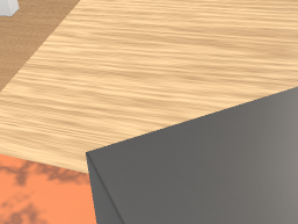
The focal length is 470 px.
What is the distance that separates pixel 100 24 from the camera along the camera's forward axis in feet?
1.335

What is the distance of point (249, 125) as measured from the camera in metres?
0.190

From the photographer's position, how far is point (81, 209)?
24.3 cm

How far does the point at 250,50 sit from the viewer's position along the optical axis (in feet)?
1.184

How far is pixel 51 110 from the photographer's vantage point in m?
0.315

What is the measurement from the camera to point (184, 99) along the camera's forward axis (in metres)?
0.319

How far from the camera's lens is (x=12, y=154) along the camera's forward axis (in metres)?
0.281

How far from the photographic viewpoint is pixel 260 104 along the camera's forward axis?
0.200 meters
